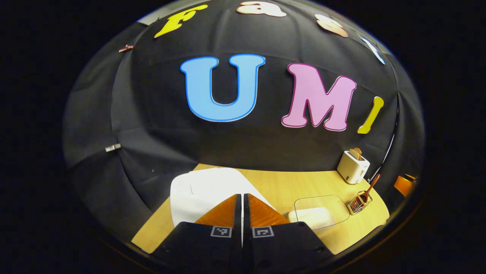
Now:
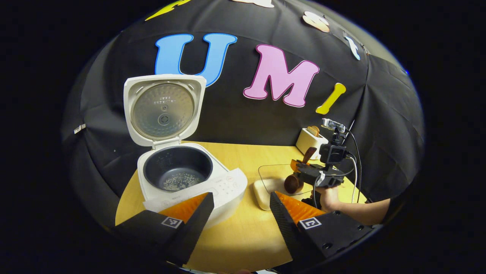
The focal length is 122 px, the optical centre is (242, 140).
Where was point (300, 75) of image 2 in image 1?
[339, 94]
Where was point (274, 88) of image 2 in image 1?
[313, 113]
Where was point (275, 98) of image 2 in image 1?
[315, 124]
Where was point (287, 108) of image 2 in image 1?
[328, 133]
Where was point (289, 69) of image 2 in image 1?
[327, 89]
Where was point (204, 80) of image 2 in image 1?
[240, 109]
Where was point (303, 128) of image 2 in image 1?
[345, 151]
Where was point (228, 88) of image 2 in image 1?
[265, 117]
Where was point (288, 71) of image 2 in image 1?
[326, 92]
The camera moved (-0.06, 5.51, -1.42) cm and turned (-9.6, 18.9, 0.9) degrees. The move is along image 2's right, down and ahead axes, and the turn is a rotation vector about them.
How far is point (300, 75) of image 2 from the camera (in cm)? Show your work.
In image 1: (339, 94)
Lens distortion: too large to triangulate
Depth by eye ≈ 45.7 cm
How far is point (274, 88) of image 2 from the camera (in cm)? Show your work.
In image 1: (313, 113)
Lens distortion: too large to triangulate
Depth by eye ≈ 49.9 cm
